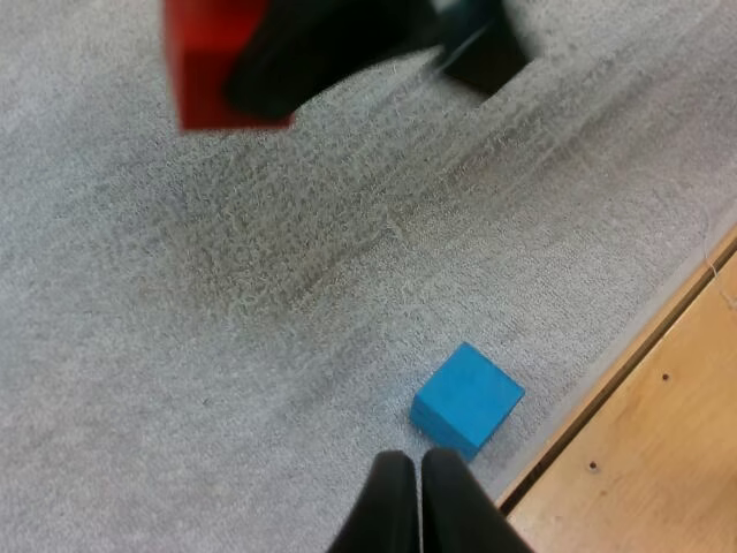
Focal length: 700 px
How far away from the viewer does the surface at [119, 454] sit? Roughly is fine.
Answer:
about 36 cm
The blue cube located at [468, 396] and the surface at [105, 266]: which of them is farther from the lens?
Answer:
the surface at [105, 266]
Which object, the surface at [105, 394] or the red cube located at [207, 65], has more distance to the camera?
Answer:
the surface at [105, 394]
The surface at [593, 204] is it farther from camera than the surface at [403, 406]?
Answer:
yes
